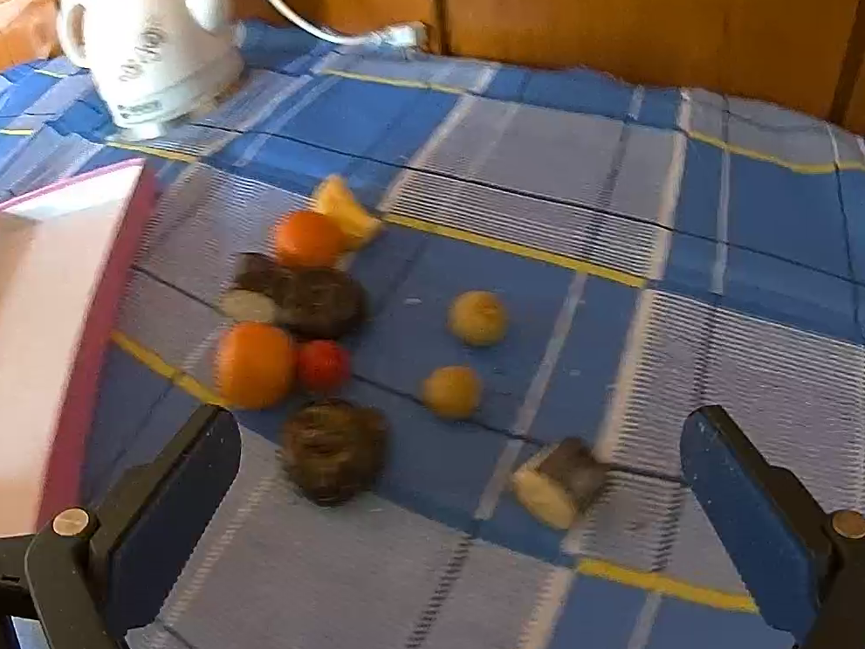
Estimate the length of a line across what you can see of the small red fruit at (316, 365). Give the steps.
Physical size ~ 2.5 cm
Endpoints: (297, 365), (350, 365)
Size in the image = 350 - 297 = 53 px
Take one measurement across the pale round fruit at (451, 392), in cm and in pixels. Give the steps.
Physical size ~ 2.6 cm
Endpoints: (422, 392), (479, 392)
Size in the image = 479 - 422 = 57 px
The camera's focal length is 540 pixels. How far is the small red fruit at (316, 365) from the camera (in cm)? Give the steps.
Distance from the camera = focal length * physical size / size in the image = 540 * 2.5 / 53 = 25.5 cm
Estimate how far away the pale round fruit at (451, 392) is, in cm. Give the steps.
Distance from the camera = focal length * physical size / size in the image = 540 * 2.6 / 57 = 24.6 cm
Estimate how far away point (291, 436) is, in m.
0.210
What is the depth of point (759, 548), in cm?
6.7
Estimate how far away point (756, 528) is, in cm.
7.0
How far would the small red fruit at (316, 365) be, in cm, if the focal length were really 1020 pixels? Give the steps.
Distance from the camera = focal length * physical size / size in the image = 1020 * 2.5 / 53 = 48.1 cm
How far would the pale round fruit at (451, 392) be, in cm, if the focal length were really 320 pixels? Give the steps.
Distance from the camera = focal length * physical size / size in the image = 320 * 2.6 / 57 = 14.6 cm
